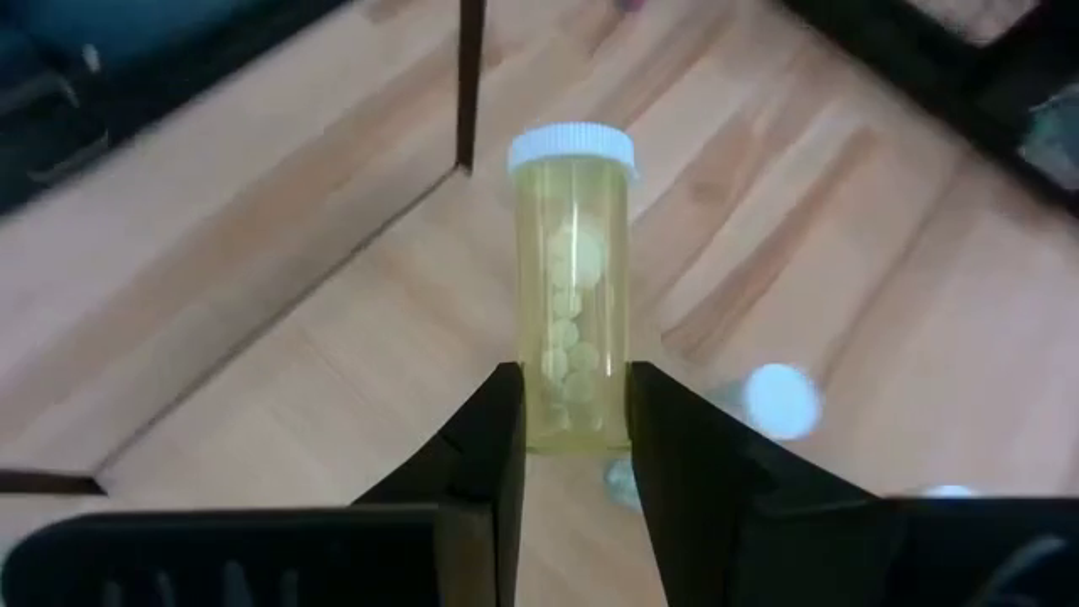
If this image were shown on a transparent display and viewed from its front, is the yellow-green medicine bottle at 570,159 to the right or left of the white cap at 781,398?
a. left
b. right
=> a
If a tool sweeps the yellow-green medicine bottle at 570,159 leftward in the camera image, does the yellow-green medicine bottle at 570,159 get closer to the white cap at 781,398?
a. no
b. yes
=> a
When painting this scene from back to front, would the yellow-green medicine bottle at 570,159 be painted after the white cap at 781,398?
a. yes
b. no
=> a
